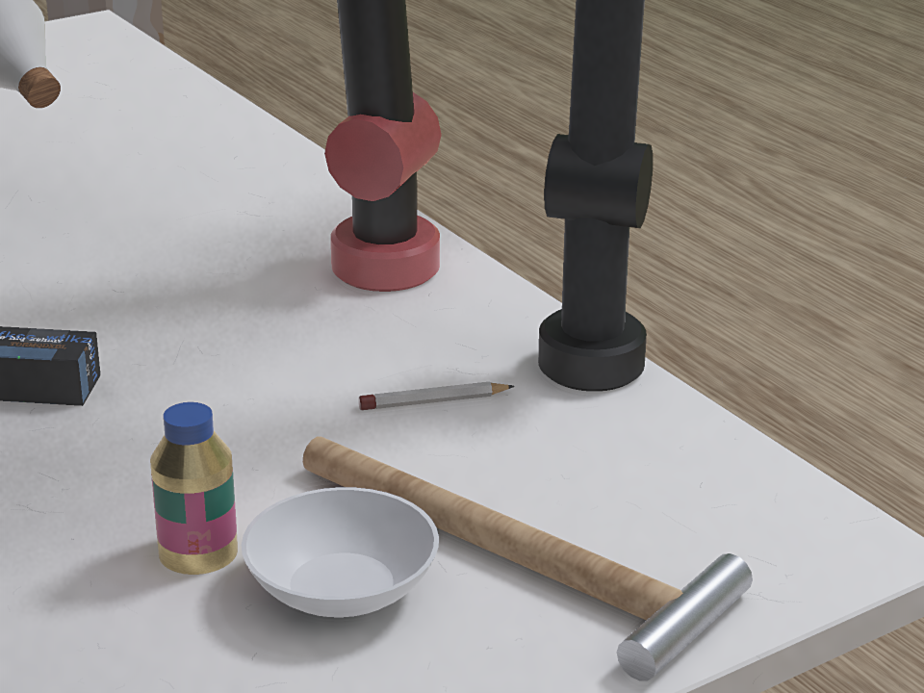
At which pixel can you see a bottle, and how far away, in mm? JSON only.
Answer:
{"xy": [193, 493], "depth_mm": 1140}

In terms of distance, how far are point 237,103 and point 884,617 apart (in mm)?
971

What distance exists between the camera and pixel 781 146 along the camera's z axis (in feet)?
11.679

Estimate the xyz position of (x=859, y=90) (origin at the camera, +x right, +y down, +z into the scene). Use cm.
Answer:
(81.7, -52.4, 382.5)

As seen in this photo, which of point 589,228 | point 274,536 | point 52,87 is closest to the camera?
point 274,536

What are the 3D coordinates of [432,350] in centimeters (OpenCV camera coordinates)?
(-2.2, 0.3, 142.7)

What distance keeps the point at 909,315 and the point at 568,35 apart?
4.654 ft

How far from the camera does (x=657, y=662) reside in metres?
1.067

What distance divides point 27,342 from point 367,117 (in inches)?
12.42

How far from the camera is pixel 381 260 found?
4.912 ft

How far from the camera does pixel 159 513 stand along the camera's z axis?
1.158 meters

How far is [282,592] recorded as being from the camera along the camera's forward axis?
3.597 feet

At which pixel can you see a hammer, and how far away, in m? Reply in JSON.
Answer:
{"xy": [557, 559], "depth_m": 1.148}

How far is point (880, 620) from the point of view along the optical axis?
115.3cm

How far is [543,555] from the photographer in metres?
1.153

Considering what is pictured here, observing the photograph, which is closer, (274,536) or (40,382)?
(274,536)

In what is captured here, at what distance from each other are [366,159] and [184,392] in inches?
9.53

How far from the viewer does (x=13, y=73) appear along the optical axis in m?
1.525

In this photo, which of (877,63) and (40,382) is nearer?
(40,382)
